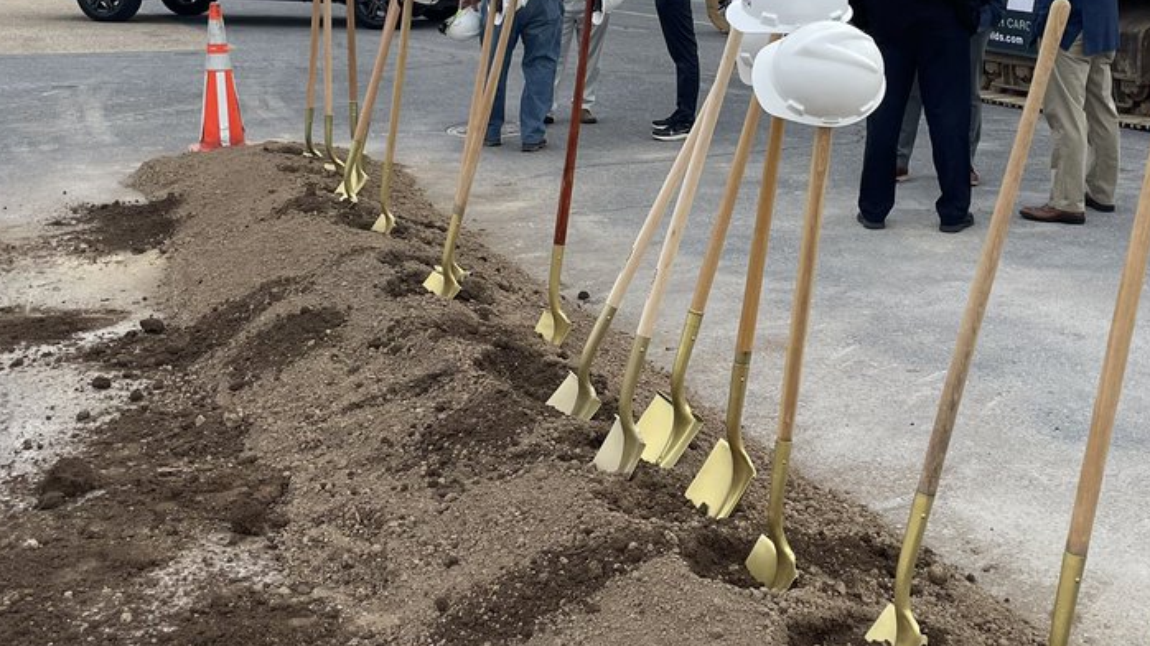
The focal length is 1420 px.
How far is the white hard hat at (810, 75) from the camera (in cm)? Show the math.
Opposite edges: (751, 75), (885, 75)
Actual size ≈ 27.8 cm
Size in pixels = 885 - 751 = 134 px
Depth = focal length · actual size / size in pixels = 1420 · 27.8 / 134 = 294.6 cm
